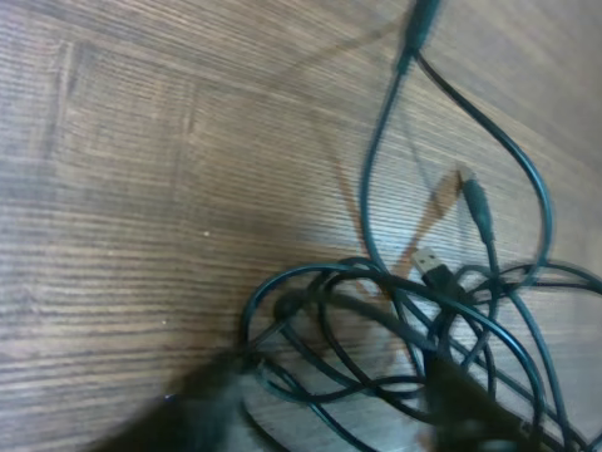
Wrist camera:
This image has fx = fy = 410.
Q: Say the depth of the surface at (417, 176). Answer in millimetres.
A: 207 mm
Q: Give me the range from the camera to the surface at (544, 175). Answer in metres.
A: 0.28 m
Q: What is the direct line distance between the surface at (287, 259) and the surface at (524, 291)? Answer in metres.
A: 0.19 m
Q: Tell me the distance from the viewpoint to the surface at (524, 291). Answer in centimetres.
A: 27 cm
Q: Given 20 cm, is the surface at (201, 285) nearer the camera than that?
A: yes
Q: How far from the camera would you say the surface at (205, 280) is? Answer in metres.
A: 0.15 m
